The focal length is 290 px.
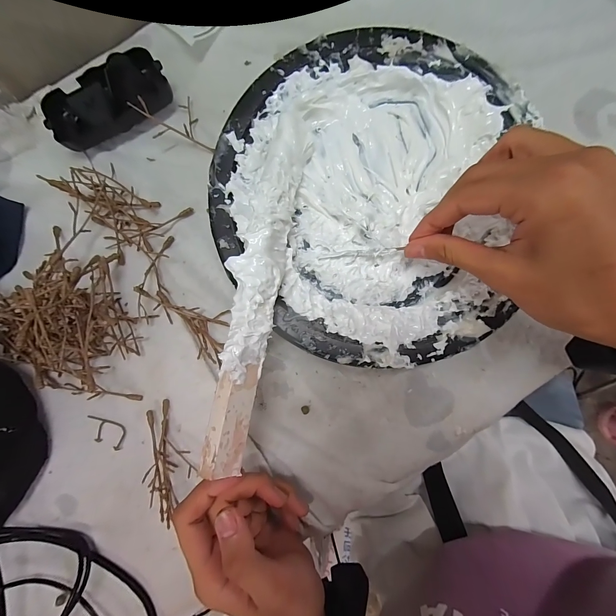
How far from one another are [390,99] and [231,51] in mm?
162

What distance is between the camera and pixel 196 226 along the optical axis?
0.273 metres

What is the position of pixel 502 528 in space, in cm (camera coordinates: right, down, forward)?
(19.0, 21.6, 28.6)

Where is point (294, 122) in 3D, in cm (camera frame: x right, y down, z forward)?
(-1.0, -14.2, 22.4)

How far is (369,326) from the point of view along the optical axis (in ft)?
0.732

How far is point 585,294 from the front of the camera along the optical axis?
0.142 m

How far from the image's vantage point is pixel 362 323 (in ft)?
0.725

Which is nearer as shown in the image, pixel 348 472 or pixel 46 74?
pixel 348 472

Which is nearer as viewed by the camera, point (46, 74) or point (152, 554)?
point (152, 554)

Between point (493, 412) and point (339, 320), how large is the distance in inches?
6.31

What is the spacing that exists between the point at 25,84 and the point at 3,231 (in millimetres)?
165

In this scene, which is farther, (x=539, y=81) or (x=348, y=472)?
(x=539, y=81)

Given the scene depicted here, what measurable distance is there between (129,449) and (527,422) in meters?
0.438

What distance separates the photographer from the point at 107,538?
0.261 meters

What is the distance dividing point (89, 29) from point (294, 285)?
352 mm

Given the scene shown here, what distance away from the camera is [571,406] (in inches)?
16.09

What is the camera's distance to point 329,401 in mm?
261

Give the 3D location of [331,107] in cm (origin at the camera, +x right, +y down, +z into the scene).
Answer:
(1.9, -16.9, 24.6)

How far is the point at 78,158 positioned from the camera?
0.274 metres

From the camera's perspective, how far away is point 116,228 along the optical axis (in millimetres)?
264

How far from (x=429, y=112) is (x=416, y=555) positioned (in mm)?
435
